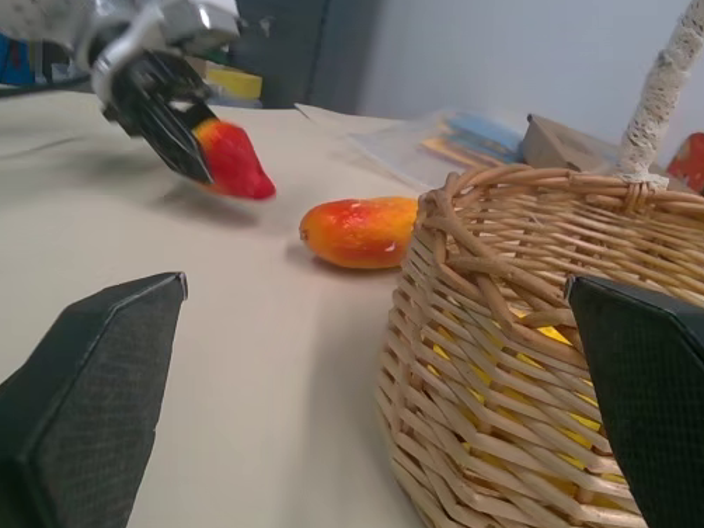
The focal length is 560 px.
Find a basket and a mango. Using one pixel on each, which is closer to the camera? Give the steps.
Basket: pixel (504, 462), depth ≈ 17.9 cm
Mango: pixel (351, 233), depth ≈ 36.0 cm
Comparison: 17.9 < 36.0
Answer: basket
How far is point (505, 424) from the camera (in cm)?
17.0
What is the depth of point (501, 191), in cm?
28.8
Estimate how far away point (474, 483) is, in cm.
18.6
